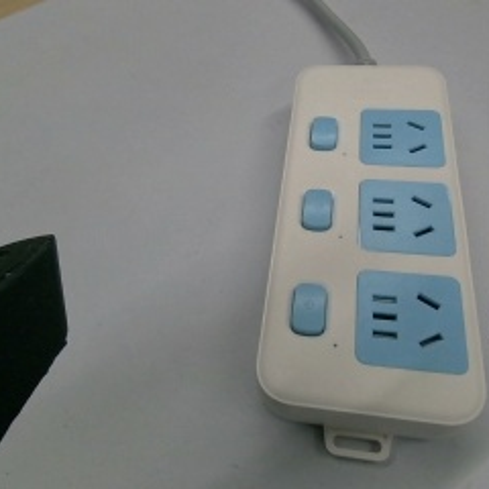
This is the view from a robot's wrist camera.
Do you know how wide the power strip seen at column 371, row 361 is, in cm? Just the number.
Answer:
6.9
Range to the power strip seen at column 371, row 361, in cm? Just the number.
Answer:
13.9
